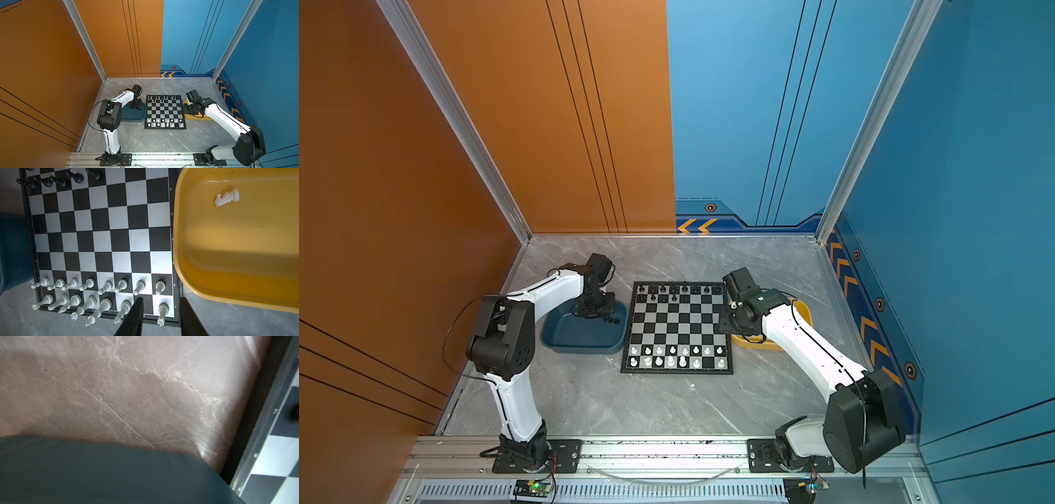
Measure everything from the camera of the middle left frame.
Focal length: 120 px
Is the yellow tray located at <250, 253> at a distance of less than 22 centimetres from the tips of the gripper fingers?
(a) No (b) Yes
(b) Yes
